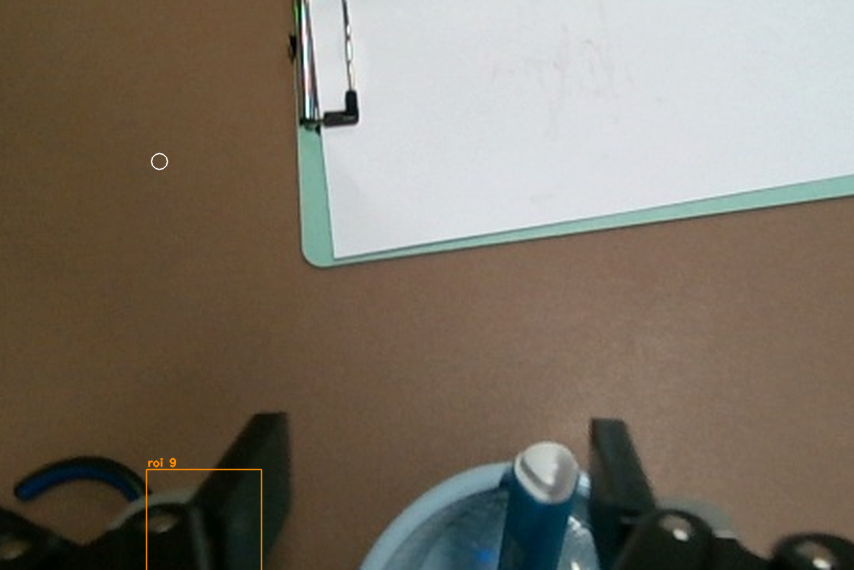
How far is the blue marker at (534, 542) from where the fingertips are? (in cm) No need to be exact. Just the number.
3
